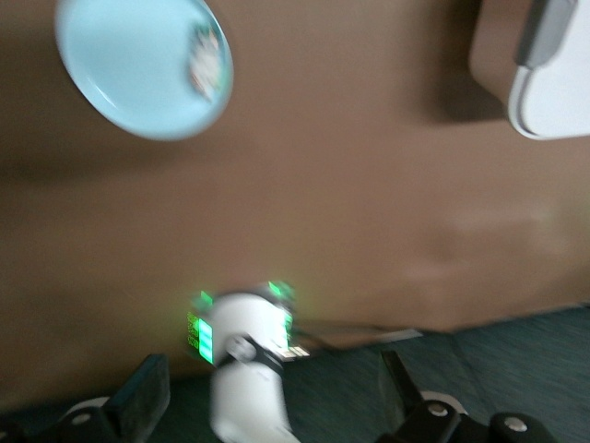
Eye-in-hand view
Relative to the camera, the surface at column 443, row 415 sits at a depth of 10.0cm.
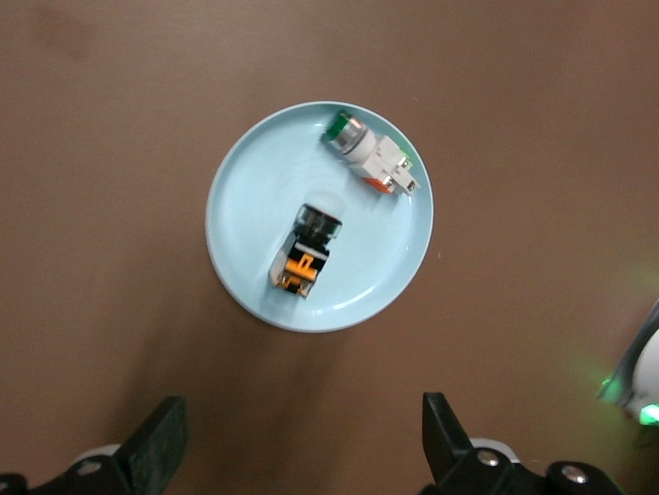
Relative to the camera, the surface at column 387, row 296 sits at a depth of 35.6cm.
